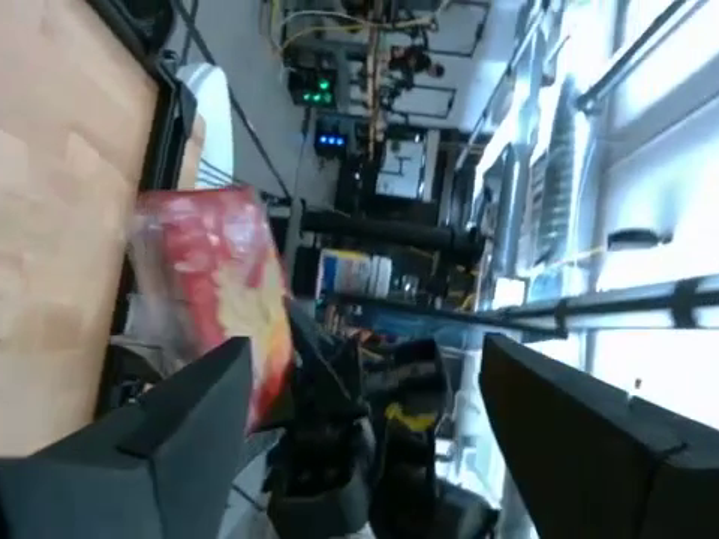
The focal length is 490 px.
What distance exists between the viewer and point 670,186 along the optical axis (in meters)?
3.292

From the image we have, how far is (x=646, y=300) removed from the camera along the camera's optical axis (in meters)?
2.121

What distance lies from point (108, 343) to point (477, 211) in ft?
17.111

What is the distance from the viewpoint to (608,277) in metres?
3.744

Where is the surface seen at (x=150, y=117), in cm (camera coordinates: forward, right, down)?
(60.9, -27.2, -19.7)

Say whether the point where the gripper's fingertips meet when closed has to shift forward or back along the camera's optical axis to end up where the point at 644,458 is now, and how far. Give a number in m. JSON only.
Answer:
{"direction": "back", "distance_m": 0.050}

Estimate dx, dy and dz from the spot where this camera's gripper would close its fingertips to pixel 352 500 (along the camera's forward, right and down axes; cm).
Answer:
(18.0, -0.5, 11.9)

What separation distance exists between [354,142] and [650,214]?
10.290ft

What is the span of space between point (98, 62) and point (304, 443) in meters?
0.439

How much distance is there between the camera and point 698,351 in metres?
2.907

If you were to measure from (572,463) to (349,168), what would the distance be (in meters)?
5.720

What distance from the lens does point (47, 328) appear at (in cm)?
46.3

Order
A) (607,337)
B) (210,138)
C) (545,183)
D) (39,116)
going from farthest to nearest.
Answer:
(545,183) > (607,337) > (210,138) > (39,116)

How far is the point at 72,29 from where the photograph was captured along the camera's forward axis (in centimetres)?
43.6

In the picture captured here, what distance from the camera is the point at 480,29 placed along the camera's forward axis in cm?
489.6

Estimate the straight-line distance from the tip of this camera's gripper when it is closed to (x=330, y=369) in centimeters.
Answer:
20.2

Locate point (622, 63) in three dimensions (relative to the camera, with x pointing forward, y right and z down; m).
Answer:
(3.881, 1.998, -1.575)

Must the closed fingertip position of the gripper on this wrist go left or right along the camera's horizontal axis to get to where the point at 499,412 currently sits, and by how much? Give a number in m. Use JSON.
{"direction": "right", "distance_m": 0.026}

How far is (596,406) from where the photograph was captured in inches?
2.83

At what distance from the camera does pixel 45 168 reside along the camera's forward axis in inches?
16.86

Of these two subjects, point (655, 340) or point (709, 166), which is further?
point (655, 340)

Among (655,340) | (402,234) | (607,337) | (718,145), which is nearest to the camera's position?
(402,234)

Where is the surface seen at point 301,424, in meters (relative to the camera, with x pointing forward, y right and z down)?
(0.317, -0.039, 0.102)

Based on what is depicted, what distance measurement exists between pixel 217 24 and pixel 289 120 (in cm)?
218.9

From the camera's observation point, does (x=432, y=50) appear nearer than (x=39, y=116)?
No

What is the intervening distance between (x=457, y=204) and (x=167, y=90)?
5.074 m

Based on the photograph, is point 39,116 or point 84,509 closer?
point 84,509
